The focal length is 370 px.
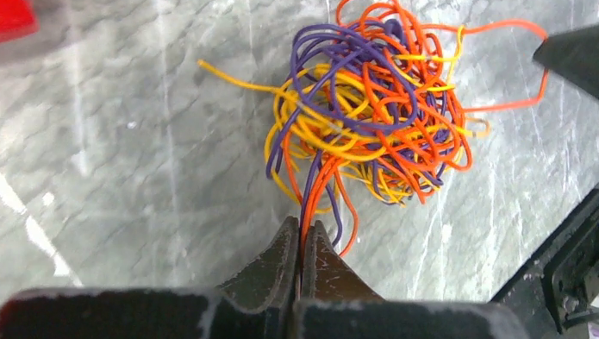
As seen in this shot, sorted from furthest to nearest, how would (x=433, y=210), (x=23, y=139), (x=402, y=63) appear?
(x=433, y=210)
(x=402, y=63)
(x=23, y=139)

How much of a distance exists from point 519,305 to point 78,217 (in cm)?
29.6

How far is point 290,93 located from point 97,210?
0.09 meters

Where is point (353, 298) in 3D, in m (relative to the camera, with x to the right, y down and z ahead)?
(0.011, 0.026, 0.073)

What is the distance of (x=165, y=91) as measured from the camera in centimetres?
14.5

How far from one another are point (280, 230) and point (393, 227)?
3.86 inches

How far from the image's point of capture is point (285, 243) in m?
0.11

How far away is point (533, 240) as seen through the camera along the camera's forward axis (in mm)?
276

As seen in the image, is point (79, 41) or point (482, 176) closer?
point (79, 41)

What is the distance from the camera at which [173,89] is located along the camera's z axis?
146 millimetres

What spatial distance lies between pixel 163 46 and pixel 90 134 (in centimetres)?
4.2

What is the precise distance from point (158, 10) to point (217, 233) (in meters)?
0.09

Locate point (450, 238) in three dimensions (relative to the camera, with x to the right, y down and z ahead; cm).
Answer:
(9.6, 4.4, 22.9)

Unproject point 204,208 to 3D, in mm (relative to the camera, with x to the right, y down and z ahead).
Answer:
(-39, 16, 155)

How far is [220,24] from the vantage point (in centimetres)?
15.3

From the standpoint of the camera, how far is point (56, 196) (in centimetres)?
13.0

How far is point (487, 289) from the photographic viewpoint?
25.2cm

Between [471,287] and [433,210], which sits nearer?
[433,210]

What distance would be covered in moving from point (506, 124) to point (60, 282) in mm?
263

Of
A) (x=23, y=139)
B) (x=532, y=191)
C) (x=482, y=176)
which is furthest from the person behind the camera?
(x=532, y=191)

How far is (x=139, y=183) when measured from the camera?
0.14 m

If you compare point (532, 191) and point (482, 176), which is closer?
point (482, 176)

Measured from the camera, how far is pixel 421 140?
0.473 ft
